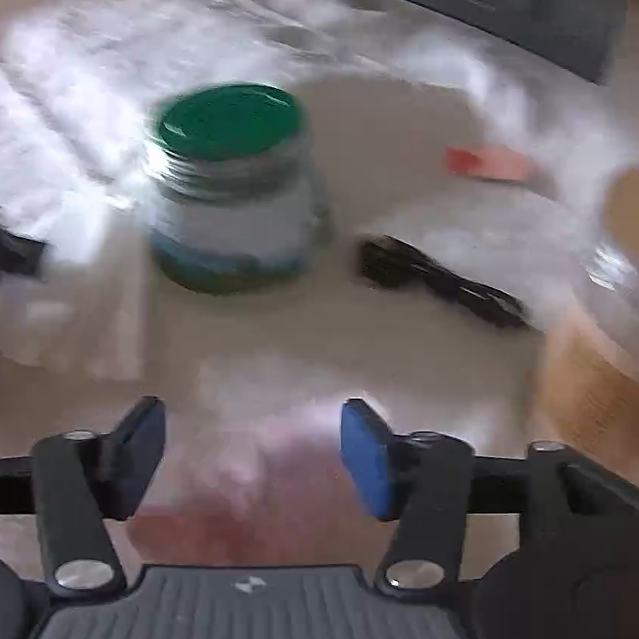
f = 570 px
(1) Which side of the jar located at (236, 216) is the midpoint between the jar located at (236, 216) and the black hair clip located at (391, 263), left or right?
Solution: right
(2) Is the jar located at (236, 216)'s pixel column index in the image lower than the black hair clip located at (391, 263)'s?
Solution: yes
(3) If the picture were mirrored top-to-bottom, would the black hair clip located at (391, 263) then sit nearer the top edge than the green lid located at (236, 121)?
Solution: yes
